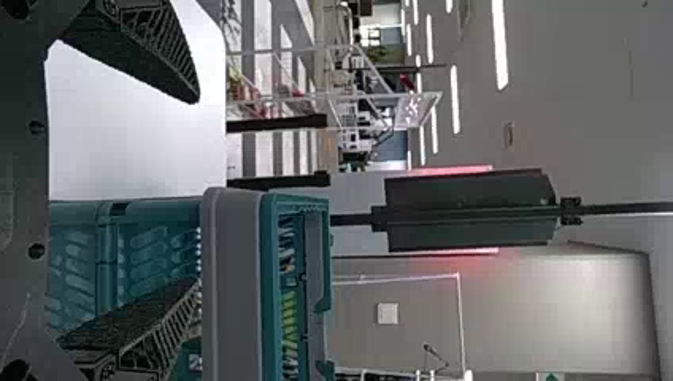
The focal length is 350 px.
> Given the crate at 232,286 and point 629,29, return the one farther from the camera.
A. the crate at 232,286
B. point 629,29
B
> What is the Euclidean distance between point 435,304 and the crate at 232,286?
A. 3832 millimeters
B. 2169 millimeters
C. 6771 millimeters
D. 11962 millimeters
B
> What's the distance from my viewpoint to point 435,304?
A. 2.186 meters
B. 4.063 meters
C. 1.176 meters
A
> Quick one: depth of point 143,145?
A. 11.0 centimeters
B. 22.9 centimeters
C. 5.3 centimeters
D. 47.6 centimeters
D
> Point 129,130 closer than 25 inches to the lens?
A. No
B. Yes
B
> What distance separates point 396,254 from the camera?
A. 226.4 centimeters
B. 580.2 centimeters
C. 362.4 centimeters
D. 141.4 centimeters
A
